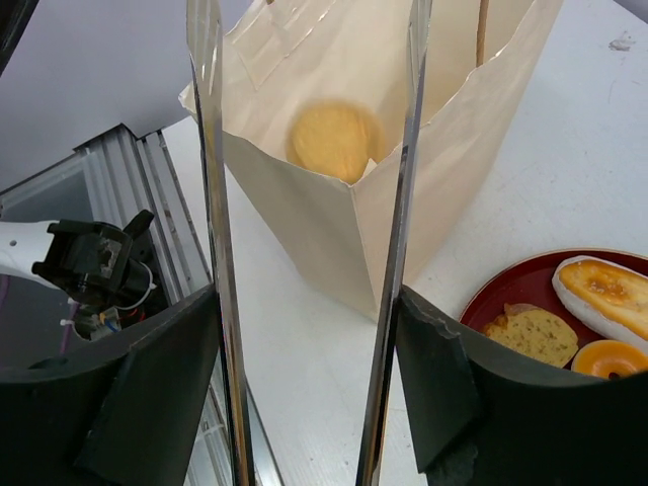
Hey, can you tell whether the gripper is left or right of the slice in this picture?
Left.

Is the donut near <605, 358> to the right or left of the gripper in the image?
Right.

Will moving the gripper forward by 3 inches overshoot the dark-red plate near <524, 282> at the fingertips? Write 1 for yes and 0 for no.
0

To get to the dark-red plate near <524, 282>, does the donut need to travel up or down in the frame?
Up.

